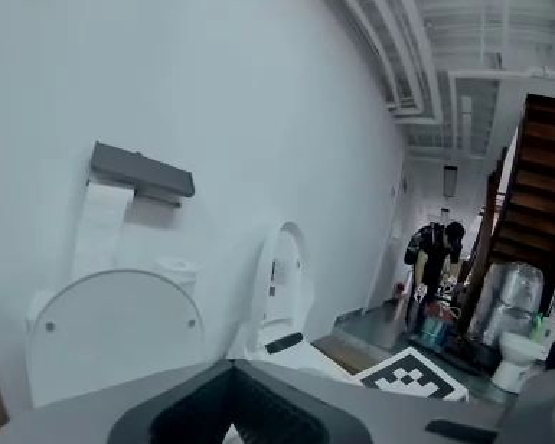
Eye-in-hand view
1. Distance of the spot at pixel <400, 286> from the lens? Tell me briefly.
Maybe 3988mm.
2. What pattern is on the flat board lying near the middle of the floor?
It has a black and white pattern of squares, like a printed marker.
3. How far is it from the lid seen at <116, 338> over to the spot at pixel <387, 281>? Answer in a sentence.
They're about 3420mm apart.
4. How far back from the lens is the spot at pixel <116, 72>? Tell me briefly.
446mm.
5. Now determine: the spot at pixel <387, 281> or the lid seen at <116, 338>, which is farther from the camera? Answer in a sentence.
The spot at pixel <387, 281> is further.
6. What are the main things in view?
Toilets, paper roll, marker board, person, stairs
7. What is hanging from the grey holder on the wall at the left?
It is a roll of white paper with a long strip hanging down.
